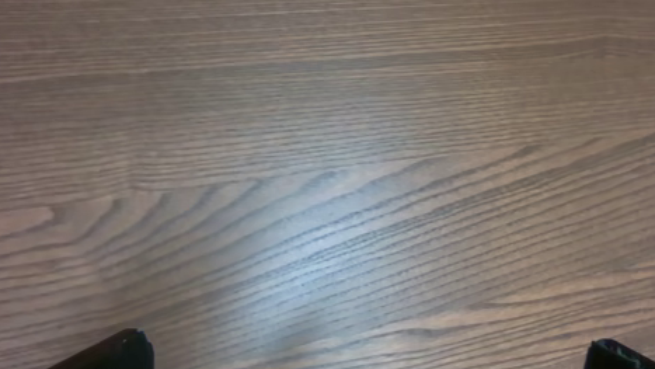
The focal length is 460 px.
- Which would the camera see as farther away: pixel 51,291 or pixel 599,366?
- Pixel 51,291 is more distant.
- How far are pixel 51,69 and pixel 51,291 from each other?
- ~14.9 centimeters
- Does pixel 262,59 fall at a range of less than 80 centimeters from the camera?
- Yes.
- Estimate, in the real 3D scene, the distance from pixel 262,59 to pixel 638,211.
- approx 35.6 centimeters
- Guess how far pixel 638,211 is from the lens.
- Approximately 38.9 centimeters.
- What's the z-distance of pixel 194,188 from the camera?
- Somewhere near 32.6 centimeters.
